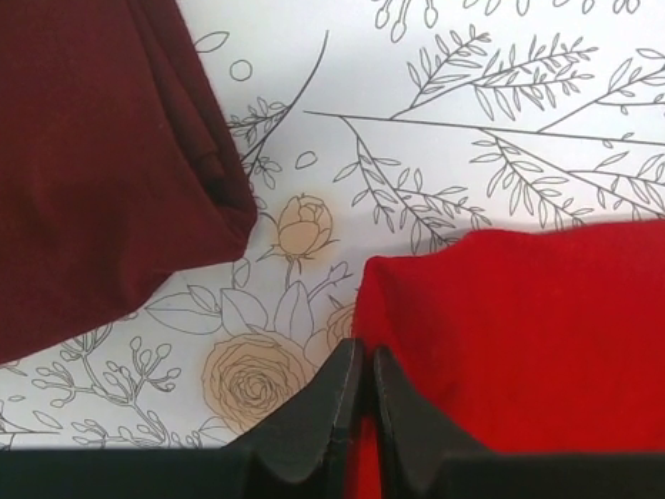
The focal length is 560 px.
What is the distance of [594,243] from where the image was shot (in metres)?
0.153

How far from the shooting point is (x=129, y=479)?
32 mm

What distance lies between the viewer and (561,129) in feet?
0.489

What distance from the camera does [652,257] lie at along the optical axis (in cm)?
15.0

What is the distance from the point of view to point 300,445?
0.258 feet

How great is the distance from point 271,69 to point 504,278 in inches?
3.48

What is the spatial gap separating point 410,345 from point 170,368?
8.1cm

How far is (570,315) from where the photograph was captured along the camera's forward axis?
15.9 cm

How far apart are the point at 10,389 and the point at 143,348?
0.184 feet

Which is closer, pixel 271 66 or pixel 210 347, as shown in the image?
pixel 271 66

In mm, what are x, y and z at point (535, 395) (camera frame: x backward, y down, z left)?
(-166, 45, -63)

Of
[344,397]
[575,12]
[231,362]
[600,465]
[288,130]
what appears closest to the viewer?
[600,465]

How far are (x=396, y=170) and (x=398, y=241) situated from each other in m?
0.021

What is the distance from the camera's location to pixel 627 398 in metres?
0.161

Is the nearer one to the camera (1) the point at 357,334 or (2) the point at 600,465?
(2) the point at 600,465

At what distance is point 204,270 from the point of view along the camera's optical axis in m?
0.178

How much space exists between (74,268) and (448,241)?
0.104 metres

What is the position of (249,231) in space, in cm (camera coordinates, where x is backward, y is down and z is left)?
(-16.0, -0.5, 2.3)

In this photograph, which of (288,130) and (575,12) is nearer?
(575,12)

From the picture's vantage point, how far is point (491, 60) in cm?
14.9

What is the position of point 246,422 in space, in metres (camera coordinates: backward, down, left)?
(-0.188, 0.059, 0.029)

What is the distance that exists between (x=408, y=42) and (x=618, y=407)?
124 mm

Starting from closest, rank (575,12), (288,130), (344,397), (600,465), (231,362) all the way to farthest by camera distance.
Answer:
(600,465), (344,397), (575,12), (288,130), (231,362)
